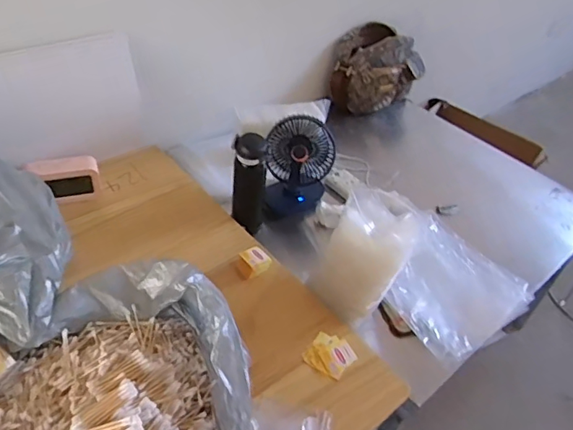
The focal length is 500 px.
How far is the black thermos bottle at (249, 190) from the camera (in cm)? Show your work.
Opposite edges: (253, 132), (250, 234)
True span ≈ 20.2 cm
Span in pixels = sqrt((253 - 250)^2 + (234 - 132)^2) = 102 px
Distance = focal length * true span / span in pixels = 500 * 20.2 / 102 = 99.0 cm
